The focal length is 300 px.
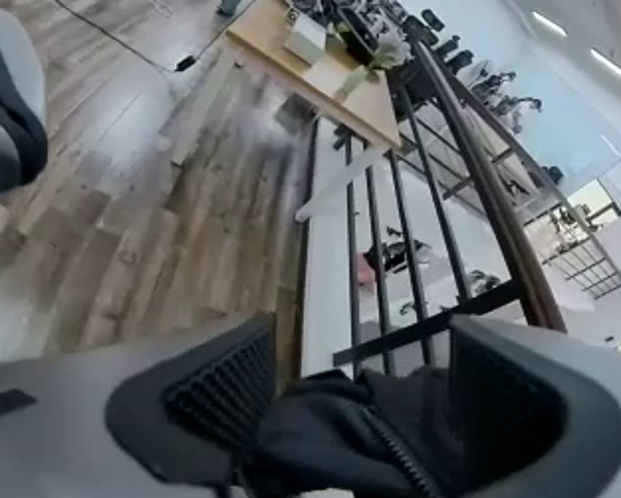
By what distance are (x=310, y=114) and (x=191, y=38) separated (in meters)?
1.120

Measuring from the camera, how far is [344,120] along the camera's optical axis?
108.3cm

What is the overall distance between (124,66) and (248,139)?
34.39 inches

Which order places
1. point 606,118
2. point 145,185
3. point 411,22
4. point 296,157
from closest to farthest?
point 145,185 → point 296,157 → point 411,22 → point 606,118

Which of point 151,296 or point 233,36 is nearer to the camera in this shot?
point 233,36

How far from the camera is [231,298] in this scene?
1334 mm

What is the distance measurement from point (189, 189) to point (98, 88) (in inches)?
29.38

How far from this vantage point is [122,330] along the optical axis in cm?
102.7

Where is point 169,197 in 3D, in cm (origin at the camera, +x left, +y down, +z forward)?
(65.2, -21.2, 134.7)

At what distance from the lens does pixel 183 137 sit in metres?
1.349

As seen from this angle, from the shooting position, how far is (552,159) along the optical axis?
14.447ft

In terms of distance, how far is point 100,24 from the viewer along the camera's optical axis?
1396 millimetres

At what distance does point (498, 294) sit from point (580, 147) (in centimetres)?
571.6

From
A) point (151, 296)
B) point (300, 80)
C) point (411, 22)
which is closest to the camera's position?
point (300, 80)

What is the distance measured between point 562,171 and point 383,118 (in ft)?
17.370

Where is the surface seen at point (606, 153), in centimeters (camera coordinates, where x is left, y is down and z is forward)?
(-514.3, -135.3, 355.8)

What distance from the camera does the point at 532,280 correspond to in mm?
684

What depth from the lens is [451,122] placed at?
1057mm

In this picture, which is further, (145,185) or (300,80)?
(145,185)

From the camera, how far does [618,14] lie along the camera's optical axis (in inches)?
35.49

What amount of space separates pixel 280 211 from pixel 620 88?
19.953 ft

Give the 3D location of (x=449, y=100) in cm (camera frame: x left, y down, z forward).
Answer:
(-60.0, -63.0, 109.8)

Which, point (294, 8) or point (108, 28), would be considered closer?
point (294, 8)
